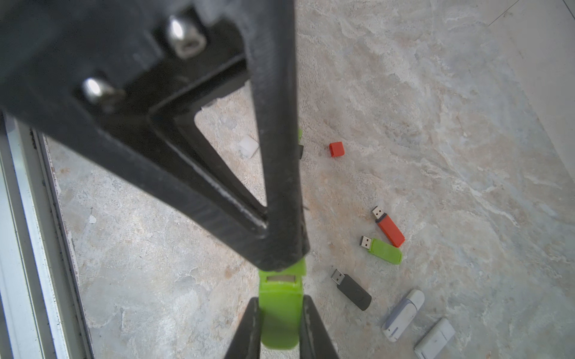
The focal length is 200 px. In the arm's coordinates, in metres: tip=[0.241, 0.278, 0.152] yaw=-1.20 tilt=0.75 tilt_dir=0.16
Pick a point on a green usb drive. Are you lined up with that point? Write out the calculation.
Green usb drive: pixel (384, 251)
Spot straight below the gripper: (280, 305)
Offset right in the image ≈ 0.158 m
Offset up in the image ≈ 0.023 m
Image right, in the arm's axes = (cos(yaw), sin(yaw)) = (cos(-1.20), sin(-1.20)) = (0.362, -0.932)
Image up, in the arm's axes = (-sin(yaw), cos(yaw)) = (0.932, 0.362)
Move = offset right × image right + offset up × image up = 0.158 × (0.362, -0.932) + 0.023 × (0.932, 0.362) = (0.079, -0.139) m
New position = tip + move = (0.241, 0.278) + (0.079, -0.139) = (0.320, 0.139) m
Distance to move = √(0.079² + (-0.139)²) = 0.160 m
Lined up (within 0.02 m)? 0.160 ≥ 0.02, so no
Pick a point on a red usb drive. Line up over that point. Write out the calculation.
Red usb drive: pixel (384, 222)
Spot straight below the gripper: (280, 305)
Offset right in the image ≈ 0.162 m
Offset up in the image ≈ 0.057 m
Image right, in the arm's axes = (cos(yaw), sin(yaw)) = (cos(-1.20), sin(-1.20)) = (0.362, -0.932)
Image up, in the arm's axes = (-sin(yaw), cos(yaw)) = (0.932, 0.362)
Move = offset right × image right + offset up × image up = 0.162 × (0.362, -0.932) + 0.057 × (0.932, 0.362) = (0.112, -0.130) m
New position = tip + move = (0.241, 0.278) + (0.112, -0.130) = (0.353, 0.148) m
Distance to move = √(0.112² + (-0.130)²) = 0.172 m
Already lined up (within 0.02 m)? 0.172 ≥ 0.02, so no
